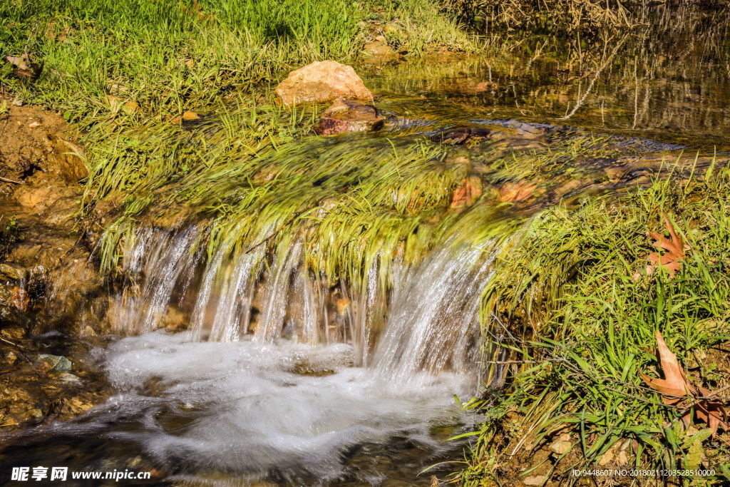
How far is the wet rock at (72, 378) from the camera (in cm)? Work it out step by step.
Opposite edges: (59, 377), (82, 382)
Actual size ~ 15.0 cm
Size in pixels = sqrt((82 - 59)**2 + (382 - 377)**2) = 24 px
Focal length ~ 630 px
Distance = focal length * actual size / size in pixels = 630 * 15.0 / 24 = 393.8 cm
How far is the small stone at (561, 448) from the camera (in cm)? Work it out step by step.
Opposite edges: (548, 446), (571, 447)
Actual size ~ 9.3 cm
Size in pixels = sqrt((571 - 548)**2 + (447 - 446)**2) = 23 px
Distance = focal length * actual size / size in pixels = 630 * 9.3 / 23 = 254.7 cm
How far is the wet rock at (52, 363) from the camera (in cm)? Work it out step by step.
Opposite edges: (36, 361), (71, 365)
Actual size ~ 23.4 cm
Size in pixels = sqrt((71 - 36)**2 + (365 - 361)**2) = 35 px
Distance = focal length * actual size / size in pixels = 630 * 23.4 / 35 = 421.2 cm
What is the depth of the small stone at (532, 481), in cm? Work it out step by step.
Opposite edges: (523, 480), (545, 480)
Actual size ~ 9.2 cm
Size in pixels = 545 - 523 = 22 px
Distance = focal length * actual size / size in pixels = 630 * 9.2 / 22 = 263.5 cm
